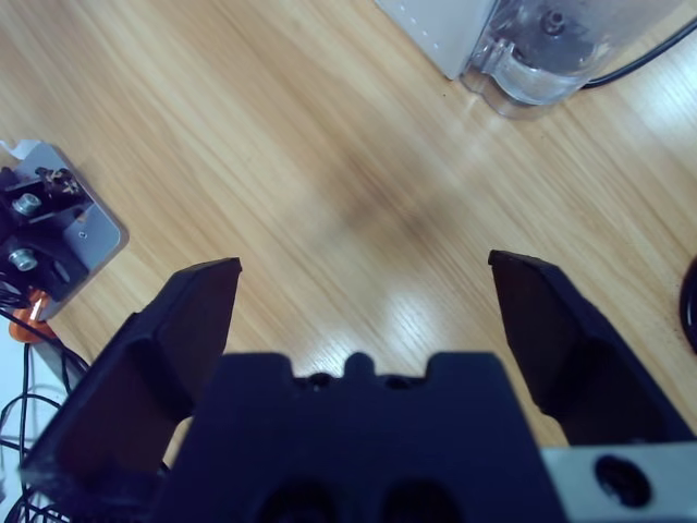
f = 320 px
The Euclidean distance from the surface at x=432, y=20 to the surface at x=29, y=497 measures 0.504m.
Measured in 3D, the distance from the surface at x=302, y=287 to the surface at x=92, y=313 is 0.180m.
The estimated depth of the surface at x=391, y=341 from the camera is 0.258m.
